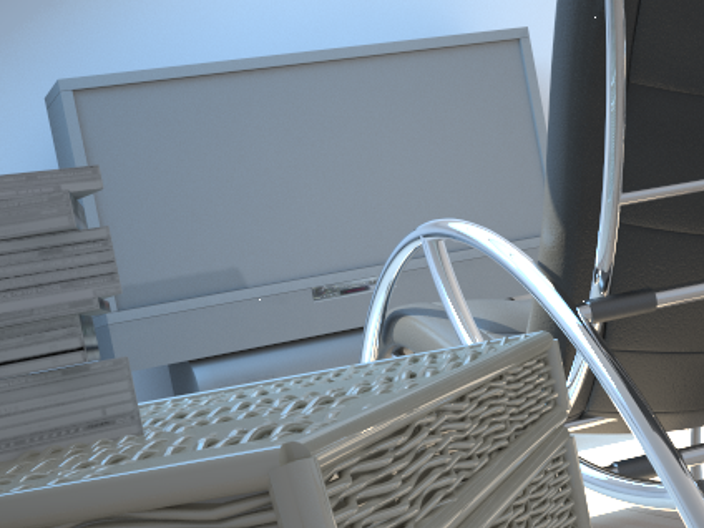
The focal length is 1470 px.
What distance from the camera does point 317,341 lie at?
16.5 feet

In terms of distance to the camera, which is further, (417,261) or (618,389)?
(417,261)

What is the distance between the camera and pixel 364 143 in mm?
5155

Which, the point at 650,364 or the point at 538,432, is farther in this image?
the point at 650,364

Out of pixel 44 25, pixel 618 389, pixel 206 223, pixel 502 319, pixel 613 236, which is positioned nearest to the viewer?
pixel 618 389

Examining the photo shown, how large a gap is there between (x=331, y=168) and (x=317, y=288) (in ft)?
1.36

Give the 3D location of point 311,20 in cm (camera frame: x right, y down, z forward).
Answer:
(-15, -90, 561)

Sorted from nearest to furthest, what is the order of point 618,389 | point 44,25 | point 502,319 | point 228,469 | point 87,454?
point 228,469, point 87,454, point 618,389, point 502,319, point 44,25

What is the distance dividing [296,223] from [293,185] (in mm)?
129

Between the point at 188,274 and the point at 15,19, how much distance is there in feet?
3.85

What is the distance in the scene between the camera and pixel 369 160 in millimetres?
5155

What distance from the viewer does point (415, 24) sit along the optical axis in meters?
5.72

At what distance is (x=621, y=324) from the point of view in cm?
198

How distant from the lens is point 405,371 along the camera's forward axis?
1.02 meters

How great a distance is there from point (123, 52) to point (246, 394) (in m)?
4.33

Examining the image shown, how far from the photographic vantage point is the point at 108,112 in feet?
16.0

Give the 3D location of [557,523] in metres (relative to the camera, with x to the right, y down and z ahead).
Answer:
(0.17, 0.21, 1.17)

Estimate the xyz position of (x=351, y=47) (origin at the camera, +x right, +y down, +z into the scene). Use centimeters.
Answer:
(0, -74, 515)

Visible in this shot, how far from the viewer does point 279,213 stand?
5.03 meters

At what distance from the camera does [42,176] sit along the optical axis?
959 mm

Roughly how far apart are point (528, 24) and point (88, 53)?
5.54 feet

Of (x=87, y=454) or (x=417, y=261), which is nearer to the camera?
(x=87, y=454)

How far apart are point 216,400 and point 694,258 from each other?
95 cm
